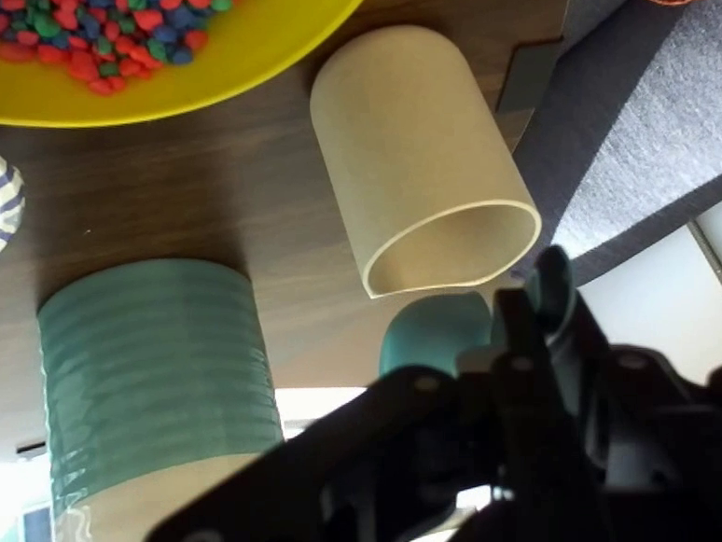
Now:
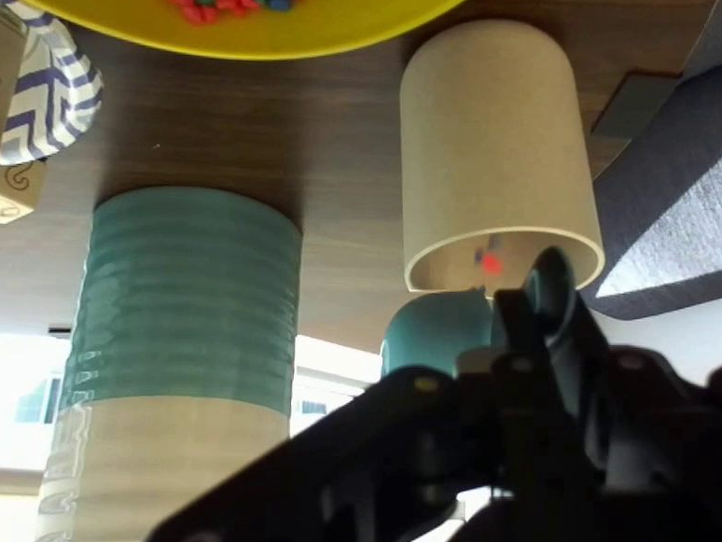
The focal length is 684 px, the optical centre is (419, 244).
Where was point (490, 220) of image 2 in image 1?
[428, 209]
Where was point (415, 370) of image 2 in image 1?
on the gripper
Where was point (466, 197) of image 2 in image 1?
[401, 194]
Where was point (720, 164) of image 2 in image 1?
[621, 118]
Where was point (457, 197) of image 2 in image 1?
[392, 196]
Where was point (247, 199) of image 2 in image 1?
[189, 260]
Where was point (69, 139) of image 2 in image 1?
[0, 244]
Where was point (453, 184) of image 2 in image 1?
[385, 185]
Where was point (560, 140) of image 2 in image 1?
[470, 121]
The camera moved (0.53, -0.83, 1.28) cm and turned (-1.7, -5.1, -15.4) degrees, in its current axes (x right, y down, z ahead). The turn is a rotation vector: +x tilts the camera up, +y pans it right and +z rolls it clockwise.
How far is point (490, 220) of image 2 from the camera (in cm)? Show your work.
Match in image 1: (428, 209)
Lens distortion: small
With the camera's turn undone = (428, 209) rotated by (1.7, 5.1, 15.4) degrees = (500, 200)
Parallax in y = 200 - 220 = -20 px
Pixels from centre = 200 - 244 = -44 px
Depth = (focal length × move down - pixels from centre × move ahead) / parallax = (684 × (-0.83) - (-44) × 1.28) / (-20) = (-567.72 - (-56.32)) / (-20) = -511.4 / (-20) = 25.6 cm
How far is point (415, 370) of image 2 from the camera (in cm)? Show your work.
Match in image 1: it moves with the camera, so can't triangulate
Depth ≈ 12.0 cm
